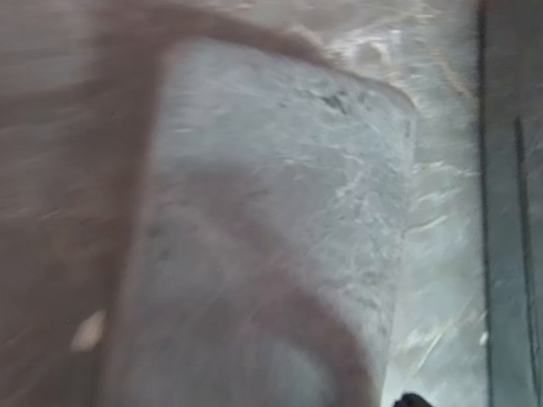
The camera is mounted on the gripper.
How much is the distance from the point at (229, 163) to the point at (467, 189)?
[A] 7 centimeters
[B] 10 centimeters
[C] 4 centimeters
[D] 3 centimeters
B
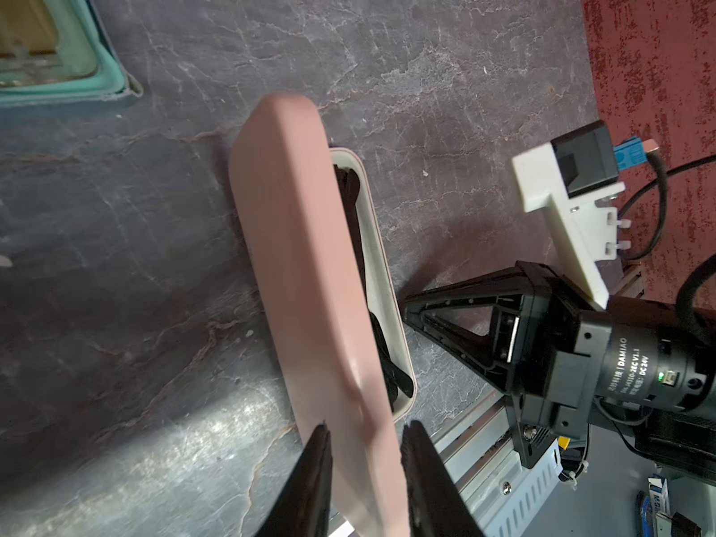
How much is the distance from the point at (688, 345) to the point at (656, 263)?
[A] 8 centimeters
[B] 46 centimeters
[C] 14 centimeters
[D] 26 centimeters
B
